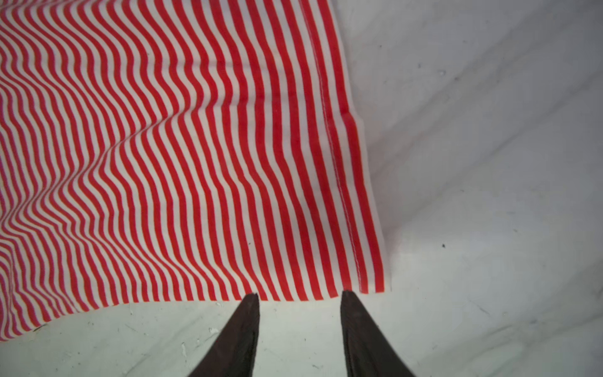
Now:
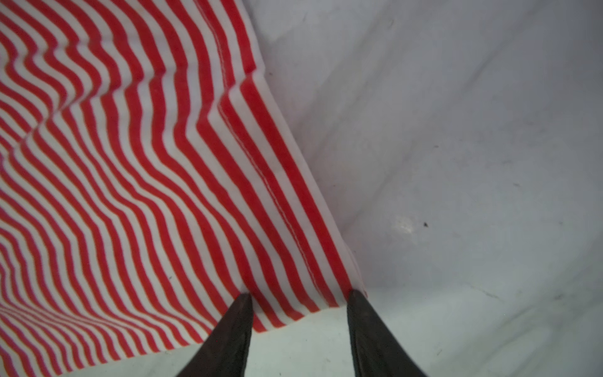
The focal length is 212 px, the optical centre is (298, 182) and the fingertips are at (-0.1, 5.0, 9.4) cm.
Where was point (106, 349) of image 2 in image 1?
[172, 290]
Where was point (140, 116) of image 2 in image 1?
[263, 125]
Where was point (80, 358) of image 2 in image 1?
[147, 293]
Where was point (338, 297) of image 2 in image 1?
[371, 285]
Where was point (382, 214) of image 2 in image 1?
[412, 230]
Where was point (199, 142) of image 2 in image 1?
[307, 154]
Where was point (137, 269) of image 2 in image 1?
[224, 232]
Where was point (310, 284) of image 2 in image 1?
[354, 270]
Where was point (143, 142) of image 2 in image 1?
[265, 144]
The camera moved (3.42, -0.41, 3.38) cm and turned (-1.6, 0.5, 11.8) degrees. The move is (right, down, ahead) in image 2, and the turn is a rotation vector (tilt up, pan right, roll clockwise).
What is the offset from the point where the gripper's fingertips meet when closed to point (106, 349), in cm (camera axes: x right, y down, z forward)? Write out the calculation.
Match in image 1: (172, 290)
Lens distortion: small
Without the rotation = (172, 290) rotated by (1.6, -0.5, -11.8) degrees = (195, 306)
Disparity in x = 195 - 106 = 89 px
Pixels from centre = 195 - 298 = -103 px
Depth = (focal length * move right - pixels from centre * move ahead) / disparity = (212 * 3.42 - (-103) * 3.38) / 89 = (725.04 - (-348.14)) / 89 = 1073.18 / 89 = 12.1 cm
Right of the camera ~ -10.9 cm
Down from the camera ~ 9.0 cm
Offset = (right, down, depth) - fingertips = (-10.9, 9.0, 12.1) - (-0.1, 5.0, 9.4) = (-10.8, 4.0, 2.7) cm
Is that point where the fingertips would close? no
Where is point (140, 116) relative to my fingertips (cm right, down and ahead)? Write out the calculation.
Match in image 1: (263, 125)
Lens distortion: small
Without the rotation = (263, 125) rotated by (1.6, -0.5, -11.8) degrees = (249, 127)
Disparity in x = 249 - 140 = 109 px
Pixels from centre = 249 - 298 = -49 px
Depth = (focal length * move right - pixels from centre * move ahead) / disparity = (212 * 3.42 - (-49) * 3.38) / 109 = (725.04 - (-165.62)) / 109 = 890.66 / 109 = 8.2 cm
Right of the camera = (x - centre x) * depth / focal length = (140 - 298) * 8.2 / 212 = -6.1 cm
Down from the camera = (y - centre y) * depth / focal length = (116 - 182) * 8.2 / 212 = -2.6 cm
Offset = (right, down, depth) - fingertips = (-6.1, -2.6, 8.2) - (-0.1, 5.0, 9.4) = (-6.0, -7.6, -1.2) cm
Is that point where the fingertips would close? no
